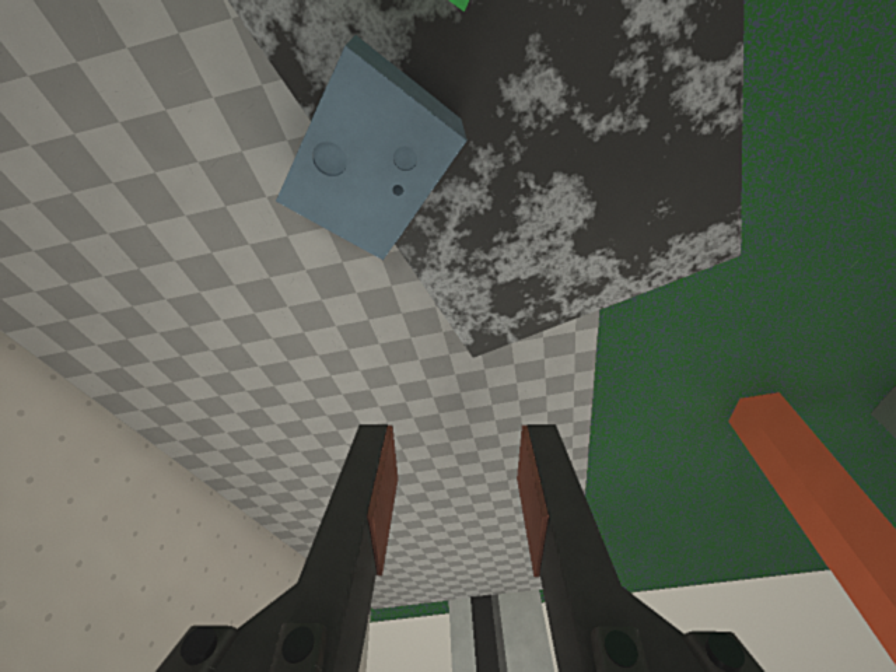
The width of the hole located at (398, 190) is 0.9 cm.
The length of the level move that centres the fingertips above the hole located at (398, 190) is 4.4 cm.
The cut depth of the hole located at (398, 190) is 0.7 cm.
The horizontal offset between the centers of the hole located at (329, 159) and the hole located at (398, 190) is 5.6 cm.
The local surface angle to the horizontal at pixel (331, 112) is 0°.
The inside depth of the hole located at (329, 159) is 0.5 cm.
